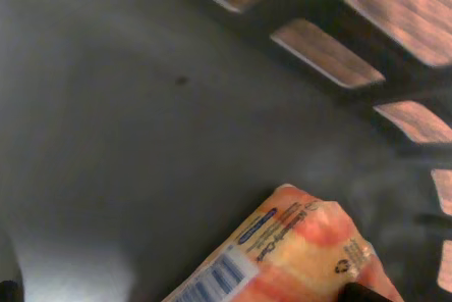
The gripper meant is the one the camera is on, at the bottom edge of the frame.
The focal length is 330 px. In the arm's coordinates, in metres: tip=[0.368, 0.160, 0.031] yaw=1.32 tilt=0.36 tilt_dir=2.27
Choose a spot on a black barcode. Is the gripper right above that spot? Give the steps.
Black barcode: at (221, 277)
Spot straight below the gripper: (174, 301)
Offset right in the picture ≈ 0.012 m
Offset up in the picture ≈ 0.008 m
Picture right, in the arm's axes = (cos(yaw), sin(yaw)) = (cos(1.32), sin(1.32)) = (0.248, 0.969)
Picture up, in the arm's axes = (-sin(yaw), cos(yaw)) = (-0.969, 0.248)
Move = offset right * picture right + offset up * picture up = 0.012 * (0.248, 0.969) + 0.008 * (-0.969, 0.248) = (-0.005, 0.014) m
Target = tip + move = (0.368, 0.160) + (-0.005, 0.014) = (0.363, 0.174) m
Length of the move = sqrt((-0.005)^2 + 0.014^2) = 0.015 m
Lined up (within 0.02 m)? 0.015 < 0.02, so yes
